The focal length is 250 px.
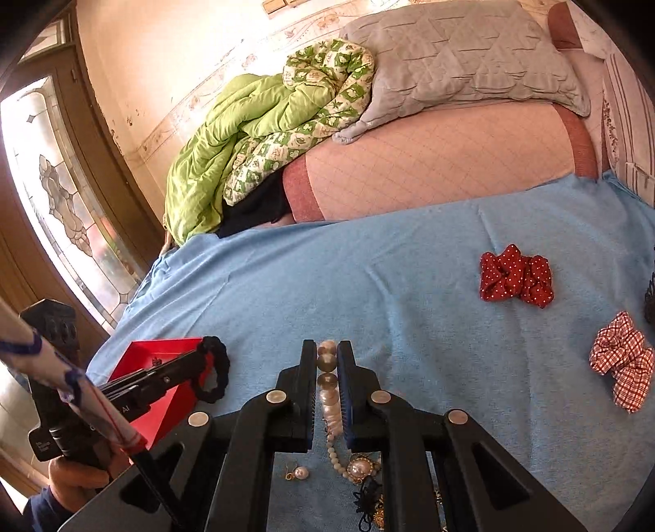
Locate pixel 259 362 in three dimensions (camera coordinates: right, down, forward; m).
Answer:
(-0.080, 0.101, 0.297)

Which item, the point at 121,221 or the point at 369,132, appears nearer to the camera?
the point at 369,132

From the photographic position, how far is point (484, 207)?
36.9 cm

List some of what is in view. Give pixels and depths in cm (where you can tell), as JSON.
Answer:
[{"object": "red dotted scrunchie", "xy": [516, 276], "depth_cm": 19.7}, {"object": "blue cloth", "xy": [409, 287], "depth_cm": 30.1}, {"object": "pearl earring", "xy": [301, 473], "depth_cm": 16.6}, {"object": "red-checked scrunchie", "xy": [622, 360]}, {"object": "pearl brooch", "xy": [360, 467]}, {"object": "red box", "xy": [164, 352], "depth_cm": 37.3}]

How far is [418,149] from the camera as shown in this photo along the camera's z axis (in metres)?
0.431

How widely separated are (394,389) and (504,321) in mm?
132

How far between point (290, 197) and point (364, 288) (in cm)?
37.7

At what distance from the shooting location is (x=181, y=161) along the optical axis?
674 mm

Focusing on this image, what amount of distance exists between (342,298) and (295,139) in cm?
40.3

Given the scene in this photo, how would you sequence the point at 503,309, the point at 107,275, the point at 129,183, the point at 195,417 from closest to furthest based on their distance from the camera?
the point at 195,417
the point at 503,309
the point at 107,275
the point at 129,183

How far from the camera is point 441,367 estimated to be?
0.666ft

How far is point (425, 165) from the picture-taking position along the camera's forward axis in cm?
43.8

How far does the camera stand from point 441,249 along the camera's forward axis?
332mm

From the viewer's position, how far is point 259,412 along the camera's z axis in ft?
0.240

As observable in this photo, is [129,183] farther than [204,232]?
Yes

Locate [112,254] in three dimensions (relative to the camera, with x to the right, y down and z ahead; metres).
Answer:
(-0.981, -0.130, 0.859)

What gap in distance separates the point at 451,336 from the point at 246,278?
389 millimetres

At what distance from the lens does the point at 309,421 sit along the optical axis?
7.7 centimetres
